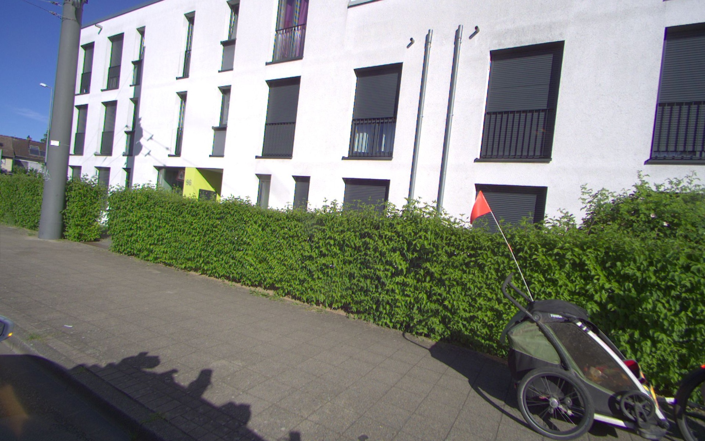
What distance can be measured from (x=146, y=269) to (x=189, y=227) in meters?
1.14

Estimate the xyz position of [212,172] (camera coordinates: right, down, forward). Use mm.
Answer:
(-5304, -2066, 13524)

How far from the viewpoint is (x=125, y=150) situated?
50.5 ft

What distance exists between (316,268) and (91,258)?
216 inches

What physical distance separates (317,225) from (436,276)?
2128 millimetres

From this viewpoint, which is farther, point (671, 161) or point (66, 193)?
point (66, 193)

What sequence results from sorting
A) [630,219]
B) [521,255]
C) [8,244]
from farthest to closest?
[8,244], [630,219], [521,255]

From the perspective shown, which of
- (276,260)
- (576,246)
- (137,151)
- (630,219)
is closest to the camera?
(576,246)

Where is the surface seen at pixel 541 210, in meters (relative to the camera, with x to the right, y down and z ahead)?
(3.89, -0.41, 7.53)

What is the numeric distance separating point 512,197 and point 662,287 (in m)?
4.40

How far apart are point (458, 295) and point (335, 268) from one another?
6.20ft

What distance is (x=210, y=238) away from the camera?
23.0ft

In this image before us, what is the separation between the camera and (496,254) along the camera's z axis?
4352 millimetres

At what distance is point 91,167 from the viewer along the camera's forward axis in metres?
16.7

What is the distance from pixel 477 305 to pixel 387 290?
1.20 meters

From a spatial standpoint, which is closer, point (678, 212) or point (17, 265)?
point (678, 212)

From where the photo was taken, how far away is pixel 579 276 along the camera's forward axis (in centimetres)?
389

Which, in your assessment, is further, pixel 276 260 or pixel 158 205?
pixel 158 205

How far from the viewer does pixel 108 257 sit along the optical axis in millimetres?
8286

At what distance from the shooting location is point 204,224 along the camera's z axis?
7111 millimetres

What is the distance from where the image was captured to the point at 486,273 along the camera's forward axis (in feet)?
14.5

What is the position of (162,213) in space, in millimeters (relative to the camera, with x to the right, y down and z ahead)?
(-4142, -346, 7839)

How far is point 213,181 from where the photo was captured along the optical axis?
13632mm
